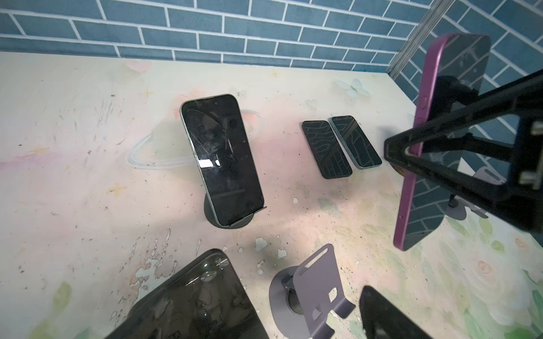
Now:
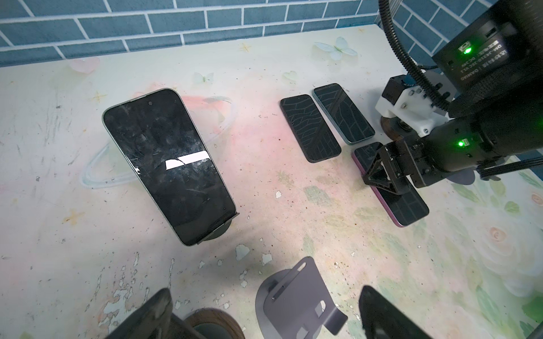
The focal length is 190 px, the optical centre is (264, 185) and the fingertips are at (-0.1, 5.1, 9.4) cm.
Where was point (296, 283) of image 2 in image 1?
[315, 267]
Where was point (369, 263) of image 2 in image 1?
[371, 273]
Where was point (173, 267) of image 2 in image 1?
[200, 247]
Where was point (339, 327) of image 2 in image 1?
[348, 314]
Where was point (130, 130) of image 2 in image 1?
[198, 121]
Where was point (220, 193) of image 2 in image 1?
[254, 187]
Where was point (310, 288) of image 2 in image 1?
[325, 274]
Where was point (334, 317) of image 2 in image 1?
[343, 305]
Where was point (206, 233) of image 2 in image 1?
[237, 219]
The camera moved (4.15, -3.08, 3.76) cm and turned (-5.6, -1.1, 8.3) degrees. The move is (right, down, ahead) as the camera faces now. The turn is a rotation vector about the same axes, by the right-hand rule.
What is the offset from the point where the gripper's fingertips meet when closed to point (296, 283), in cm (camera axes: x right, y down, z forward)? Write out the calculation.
Same point in image 1: (315, 267)
Lens distortion: small
Without the rotation = (315, 267) rotated by (5.6, 1.1, -8.3) degrees = (327, 238)
Shift in y = 238 − 283 = -45 px
Pixels from centre = 238 − 185 = 53 px
Depth = (focal length × move down − pixels from centre × move ahead) / shift = (190 × (-3.08) − 53 × 3.76) / (-45) = (-585.2 − 199.28) / (-45) = -784.48 / (-45) = 17.4 cm
Right of the camera ≈ 3.0 cm
Down from the camera ≈ 8.4 cm
From the fingertips = (right, down, depth) − fingertips = (3.0, 8.4, 17.4) − (-0.1, 5.1, 9.4) = (3.1, 3.3, 8.0) cm
Would the fingertips close on that exact spot? no
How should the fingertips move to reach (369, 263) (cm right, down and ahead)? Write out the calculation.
Same point in image 1: (371, 273)
Lens distortion: small
Without the rotation = (371, 273) rotated by (5.6, 1.1, -8.3) degrees = (382, 236)
Shift in y = 236 − 263 = -27 px
Pixels from centre = 236 − 185 = 51 px
Depth = (focal length × move down − pixels from centre × move ahead) / shift = (190 × (-3.08) − 51 × 3.76) / (-27) = (-585.2 − 191.76) / (-27) = -776.96 / (-27) = 28.8 cm
Right of the camera ≈ 15.9 cm
Down from the camera ≈ 11.1 cm
From the fingertips = (right, down, depth) − fingertips = (15.9, 11.1, 28.8) − (-0.1, 5.1, 9.4) = (16.0, 6.0, 19.4) cm
Would the fingertips close on that exact spot? no
